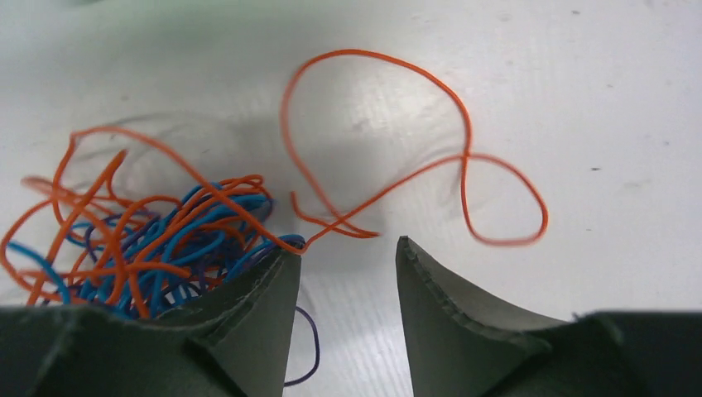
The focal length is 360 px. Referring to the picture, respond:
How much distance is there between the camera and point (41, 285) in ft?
0.49

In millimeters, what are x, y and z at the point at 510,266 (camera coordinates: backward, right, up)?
(-180, 80, -33)

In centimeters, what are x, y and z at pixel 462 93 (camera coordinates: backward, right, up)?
(-15.4, 4.8, 4.7)

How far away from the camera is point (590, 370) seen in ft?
0.12

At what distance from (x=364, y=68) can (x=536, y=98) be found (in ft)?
0.26

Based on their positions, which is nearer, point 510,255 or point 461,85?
point 461,85

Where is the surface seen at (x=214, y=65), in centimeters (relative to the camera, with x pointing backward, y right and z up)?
(-14.1, -5.4, 5.4)

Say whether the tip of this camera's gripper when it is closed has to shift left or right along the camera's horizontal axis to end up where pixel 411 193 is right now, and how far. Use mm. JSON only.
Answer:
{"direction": "right", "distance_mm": 29}

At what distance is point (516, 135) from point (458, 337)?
125 millimetres

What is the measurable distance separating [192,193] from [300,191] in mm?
46

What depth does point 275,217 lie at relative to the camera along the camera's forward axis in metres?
0.16

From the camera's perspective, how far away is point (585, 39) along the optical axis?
154 mm

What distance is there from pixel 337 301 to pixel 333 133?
0.265 feet

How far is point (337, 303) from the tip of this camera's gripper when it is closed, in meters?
0.04

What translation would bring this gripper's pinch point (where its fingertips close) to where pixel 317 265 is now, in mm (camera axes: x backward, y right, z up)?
(-19, -15, -12)

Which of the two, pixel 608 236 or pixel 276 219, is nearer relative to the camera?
pixel 276 219

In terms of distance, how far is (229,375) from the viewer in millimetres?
62

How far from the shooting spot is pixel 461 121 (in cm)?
15.8

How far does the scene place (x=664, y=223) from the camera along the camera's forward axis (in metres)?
0.18

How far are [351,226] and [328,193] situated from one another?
19 millimetres

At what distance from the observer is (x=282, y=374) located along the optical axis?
0.364ft

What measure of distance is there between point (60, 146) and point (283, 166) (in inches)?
3.51

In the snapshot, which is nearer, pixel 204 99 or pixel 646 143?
pixel 204 99

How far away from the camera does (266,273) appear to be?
10.2cm

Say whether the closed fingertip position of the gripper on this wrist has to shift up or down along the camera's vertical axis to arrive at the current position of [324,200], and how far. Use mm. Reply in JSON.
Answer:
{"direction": "up", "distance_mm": 18}
